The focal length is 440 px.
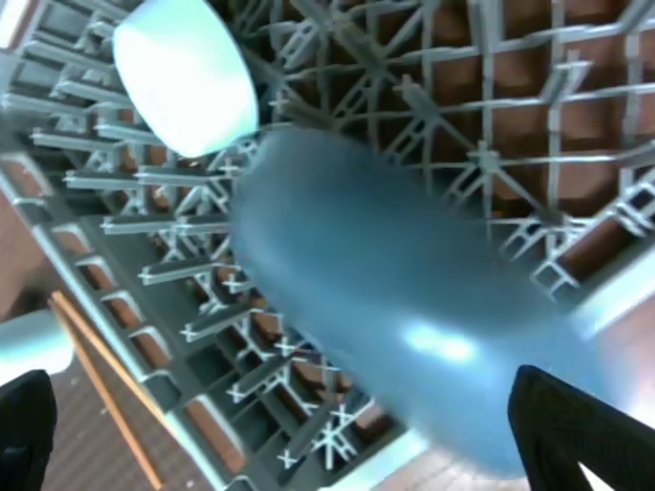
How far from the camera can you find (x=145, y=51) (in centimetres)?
26.6

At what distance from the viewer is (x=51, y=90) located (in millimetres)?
429

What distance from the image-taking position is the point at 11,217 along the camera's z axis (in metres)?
0.502

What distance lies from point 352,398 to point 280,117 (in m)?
0.225

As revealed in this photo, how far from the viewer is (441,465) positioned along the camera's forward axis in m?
0.338

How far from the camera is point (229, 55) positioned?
0.265 m

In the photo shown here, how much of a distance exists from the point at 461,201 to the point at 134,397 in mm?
378

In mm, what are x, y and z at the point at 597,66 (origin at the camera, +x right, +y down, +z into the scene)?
(159, -107, 276)

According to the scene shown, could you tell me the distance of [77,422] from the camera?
19.16 inches

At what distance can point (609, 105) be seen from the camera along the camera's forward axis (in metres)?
0.277

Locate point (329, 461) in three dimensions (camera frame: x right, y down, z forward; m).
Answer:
(0.001, 0.172, 0.354)

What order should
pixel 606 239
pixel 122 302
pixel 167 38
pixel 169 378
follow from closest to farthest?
pixel 167 38
pixel 606 239
pixel 169 378
pixel 122 302

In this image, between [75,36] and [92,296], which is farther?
[75,36]

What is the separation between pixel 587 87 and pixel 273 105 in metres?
0.207

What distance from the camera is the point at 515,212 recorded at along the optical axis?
30.1cm

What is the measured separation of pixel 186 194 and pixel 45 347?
24.4 centimetres

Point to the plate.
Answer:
(400, 285)

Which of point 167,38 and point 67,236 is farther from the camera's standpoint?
point 67,236
